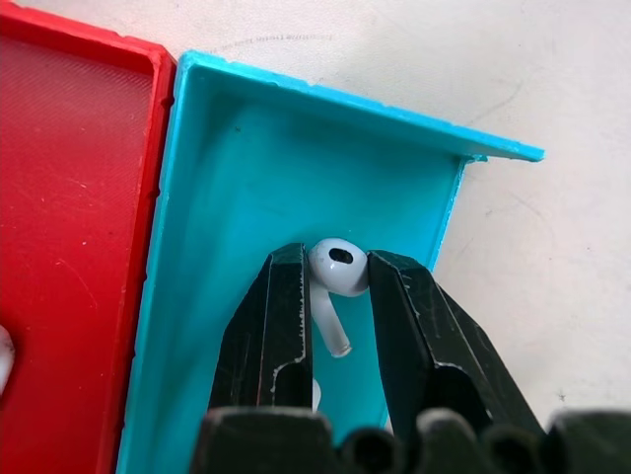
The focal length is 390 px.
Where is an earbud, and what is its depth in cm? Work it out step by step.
Pixel: (337, 265)
Edges: (336, 238), (341, 356)
Span in pixels = √((341 - 336)² + (356 - 238)²) = 118 px
Real span ≈ 3.1 cm
Distance = focal length × real span / span in pixels = 390 × 3.1 / 118 = 10.2 cm
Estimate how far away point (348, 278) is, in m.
0.095
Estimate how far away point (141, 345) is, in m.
0.085
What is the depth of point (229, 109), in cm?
9.9
